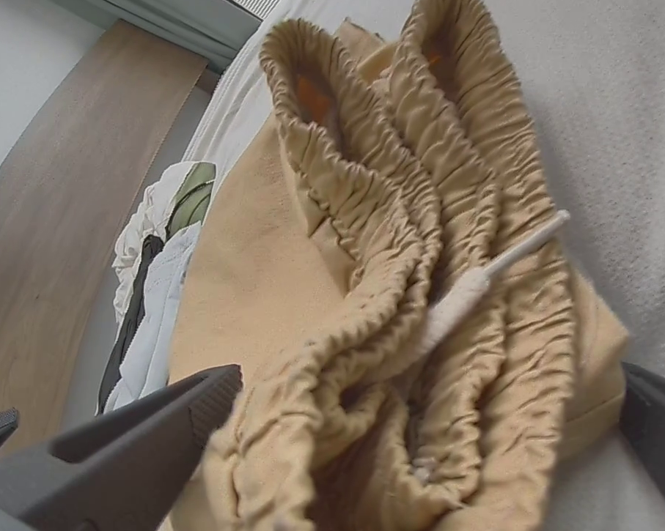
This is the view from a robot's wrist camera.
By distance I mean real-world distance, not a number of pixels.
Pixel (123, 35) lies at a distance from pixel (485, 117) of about 1.538 m.
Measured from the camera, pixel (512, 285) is 0.068 m away.
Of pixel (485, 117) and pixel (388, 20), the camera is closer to pixel (485, 117).
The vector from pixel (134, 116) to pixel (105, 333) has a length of 0.656 m.
